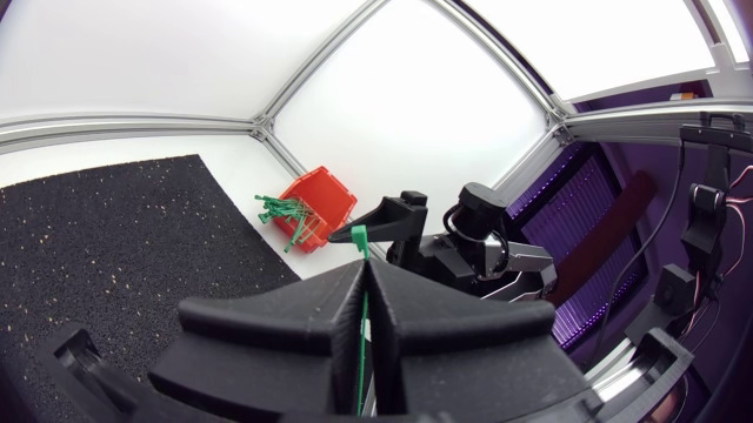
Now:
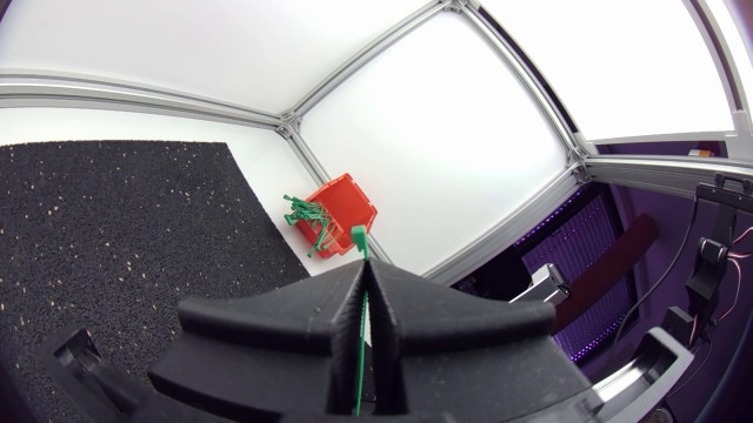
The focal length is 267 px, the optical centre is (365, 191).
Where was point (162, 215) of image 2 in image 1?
[141, 230]
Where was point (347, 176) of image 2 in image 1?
[322, 169]
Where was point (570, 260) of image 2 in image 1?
[571, 225]
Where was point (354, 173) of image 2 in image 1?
[329, 165]
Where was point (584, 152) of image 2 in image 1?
[562, 112]
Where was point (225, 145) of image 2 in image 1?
[197, 156]
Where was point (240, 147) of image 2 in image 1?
[214, 156]
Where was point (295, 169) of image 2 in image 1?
[274, 170]
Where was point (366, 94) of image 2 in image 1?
[333, 86]
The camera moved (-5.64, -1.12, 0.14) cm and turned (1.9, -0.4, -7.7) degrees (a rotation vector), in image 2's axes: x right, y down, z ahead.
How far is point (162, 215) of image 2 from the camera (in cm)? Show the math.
Match in image 1: (141, 230)
Lens distortion: too large to triangulate
Estimated depth: about 28.8 cm
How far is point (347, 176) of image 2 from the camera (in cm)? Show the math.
Match in image 1: (322, 169)
Lens distortion: small
Corrected for the turn = (322, 169) rotated by (-1.9, 0.4, 7.7) degrees = (327, 172)
Disparity in x = 327 - 347 = -20 px
Pixels from centre = 327 - 365 = -38 px
Depth = (focal length * move right - pixels from centre * move ahead) / disparity = (267 * (-5.64) - (-38) * 0.14) / (-20) = (-1505.88 - (-5.32)) / (-20) = -1500.56 / (-20) = 75.0 cm
